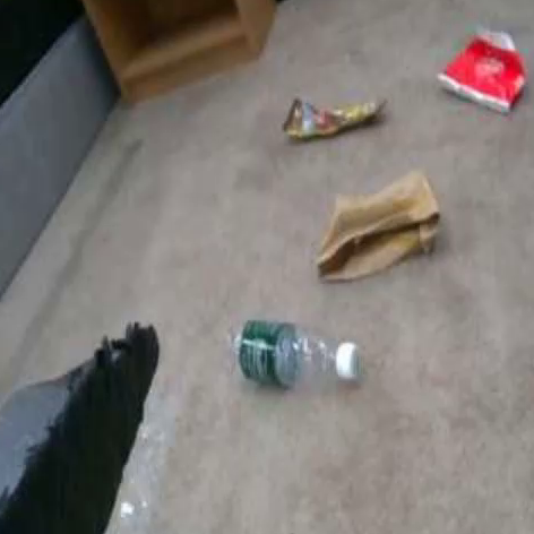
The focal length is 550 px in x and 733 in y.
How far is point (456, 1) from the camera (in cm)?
125.8
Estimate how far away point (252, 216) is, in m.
0.98
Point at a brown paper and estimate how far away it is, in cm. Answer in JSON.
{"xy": [379, 227], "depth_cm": 75.3}
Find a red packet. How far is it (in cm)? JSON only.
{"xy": [487, 71], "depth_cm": 95.0}
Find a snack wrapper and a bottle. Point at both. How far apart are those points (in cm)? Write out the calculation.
Snack wrapper: at (332, 118), depth ≈ 107.6 cm
Bottle: at (293, 355), depth ≈ 66.4 cm
Gap in the image plane ≈ 34.8 cm
Depth gap = 107.6 - 66.4 = 41.2 cm
Straight-line distance = √(gap in the image plane² + depth gap²) = √(34.8² + 41.2²) = 53.9 cm
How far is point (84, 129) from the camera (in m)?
1.42
